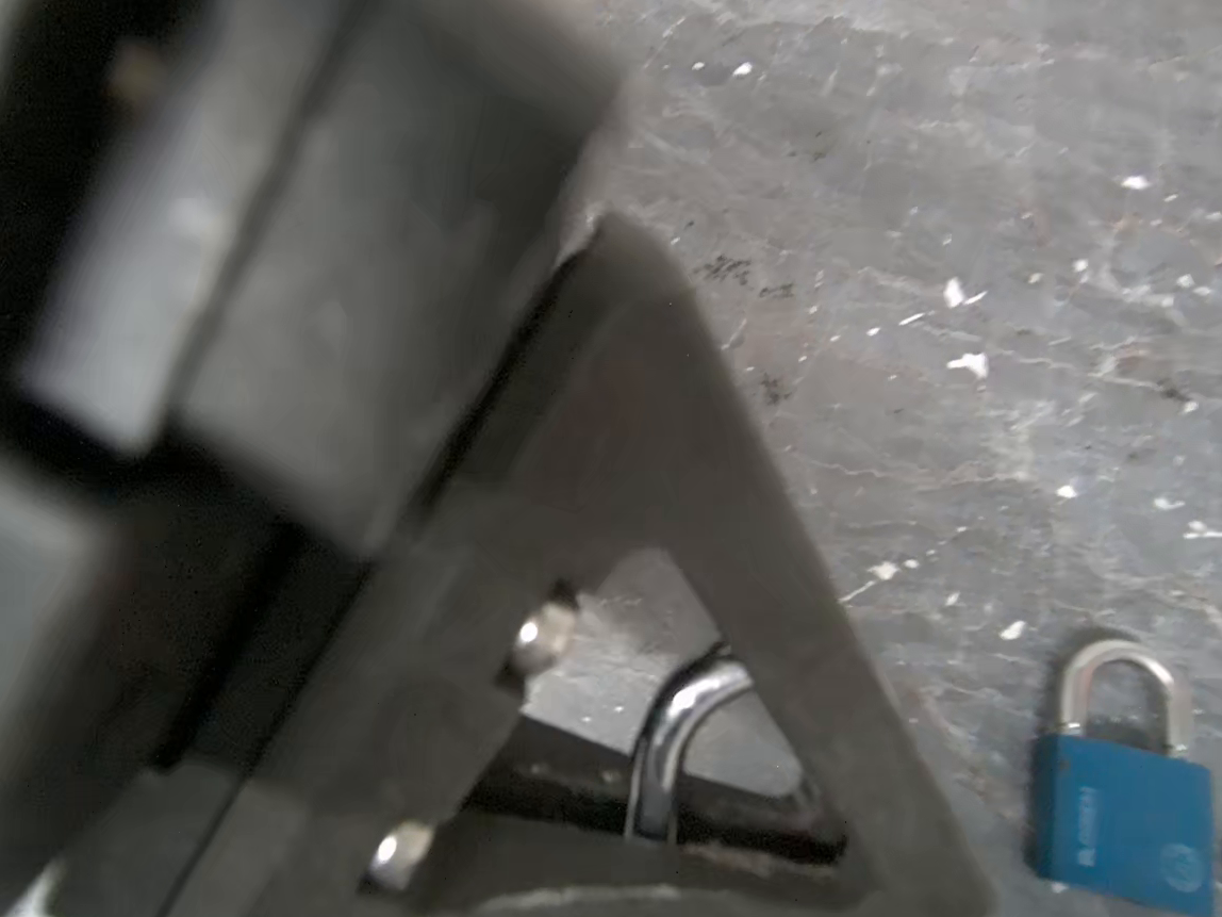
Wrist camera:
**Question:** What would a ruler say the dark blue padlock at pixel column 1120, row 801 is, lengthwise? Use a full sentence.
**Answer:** The physical length of the dark blue padlock at pixel column 1120, row 801 comes to roughly 0.066 m.

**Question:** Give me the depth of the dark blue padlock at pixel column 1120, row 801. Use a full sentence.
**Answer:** The dark blue padlock at pixel column 1120, row 801 sits 0.177 m from the camera.

